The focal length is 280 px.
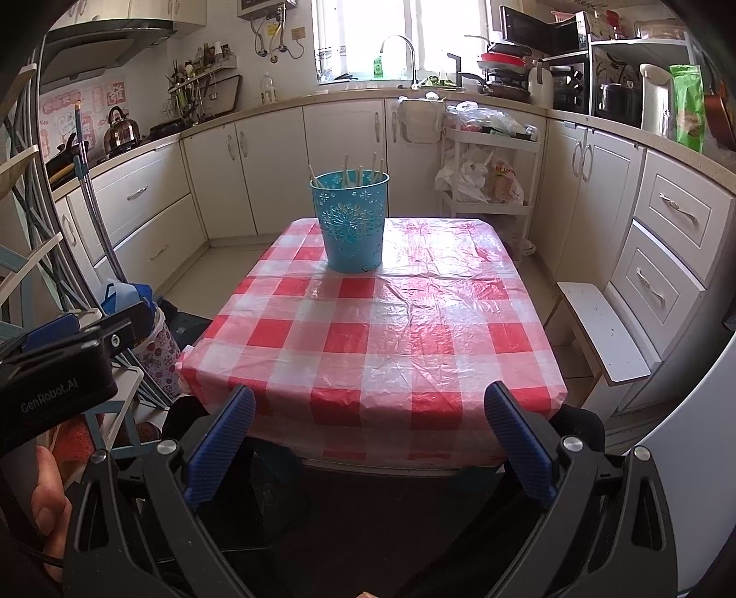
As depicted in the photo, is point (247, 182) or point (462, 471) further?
point (247, 182)

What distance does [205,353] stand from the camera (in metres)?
0.34

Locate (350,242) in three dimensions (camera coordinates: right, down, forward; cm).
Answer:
(-3.1, -10.6, 44.9)

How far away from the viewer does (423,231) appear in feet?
1.98

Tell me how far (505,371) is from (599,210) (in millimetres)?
801

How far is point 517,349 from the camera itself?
33.4 cm

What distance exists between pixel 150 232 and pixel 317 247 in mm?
1099

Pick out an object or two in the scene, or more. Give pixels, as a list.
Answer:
- kettle (121,127)
- green bag (688,108)

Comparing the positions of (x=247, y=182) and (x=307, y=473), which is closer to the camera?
(x=307, y=473)

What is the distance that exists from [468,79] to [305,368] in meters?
1.71

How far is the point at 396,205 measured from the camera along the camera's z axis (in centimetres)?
129.7

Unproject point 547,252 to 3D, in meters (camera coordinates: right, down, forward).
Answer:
(0.807, -0.252, 1.090)

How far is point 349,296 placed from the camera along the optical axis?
44.5 centimetres

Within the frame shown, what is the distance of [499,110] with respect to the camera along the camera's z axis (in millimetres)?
905

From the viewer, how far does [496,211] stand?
1.00m

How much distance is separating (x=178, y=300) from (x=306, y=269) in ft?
3.54

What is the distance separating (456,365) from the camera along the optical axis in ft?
1.06

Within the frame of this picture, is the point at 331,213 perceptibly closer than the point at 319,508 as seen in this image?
Yes
